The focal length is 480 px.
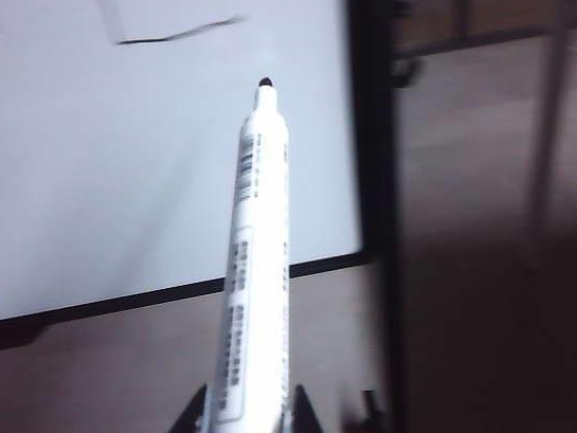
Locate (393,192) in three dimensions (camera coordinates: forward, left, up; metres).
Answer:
(0.432, -0.095, 0.022)

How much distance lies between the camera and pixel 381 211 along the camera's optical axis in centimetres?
44.2

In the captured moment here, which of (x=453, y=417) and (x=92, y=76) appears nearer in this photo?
(x=92, y=76)

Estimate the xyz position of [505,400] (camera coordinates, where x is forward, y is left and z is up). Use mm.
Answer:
(1095, -492, -418)

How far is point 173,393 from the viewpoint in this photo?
1.268 metres

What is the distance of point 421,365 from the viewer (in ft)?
3.974

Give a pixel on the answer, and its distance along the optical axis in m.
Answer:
(155,40), 0.354 m

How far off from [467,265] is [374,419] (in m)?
0.672

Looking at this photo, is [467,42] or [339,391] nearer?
[339,391]

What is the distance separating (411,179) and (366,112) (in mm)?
1639

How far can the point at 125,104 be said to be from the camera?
1.236 ft

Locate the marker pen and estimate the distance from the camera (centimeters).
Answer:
(255, 273), 11.1 centimeters

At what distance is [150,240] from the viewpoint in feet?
1.461

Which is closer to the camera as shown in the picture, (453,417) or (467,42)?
(453,417)

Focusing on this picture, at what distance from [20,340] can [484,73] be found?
292.8 centimetres

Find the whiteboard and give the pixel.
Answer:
(112, 168)

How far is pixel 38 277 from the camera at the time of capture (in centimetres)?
45.4

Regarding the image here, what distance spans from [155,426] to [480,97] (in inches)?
87.27

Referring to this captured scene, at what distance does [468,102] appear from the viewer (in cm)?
252.1

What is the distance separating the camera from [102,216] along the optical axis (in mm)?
427
